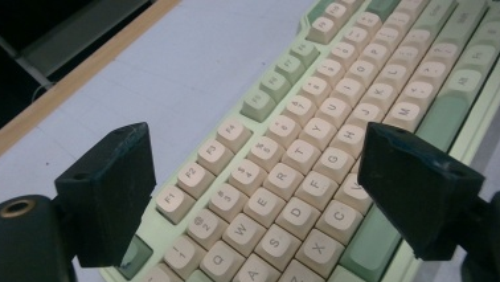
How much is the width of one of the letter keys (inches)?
Around 0.6in.
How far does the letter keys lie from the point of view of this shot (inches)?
Around 6.2in.
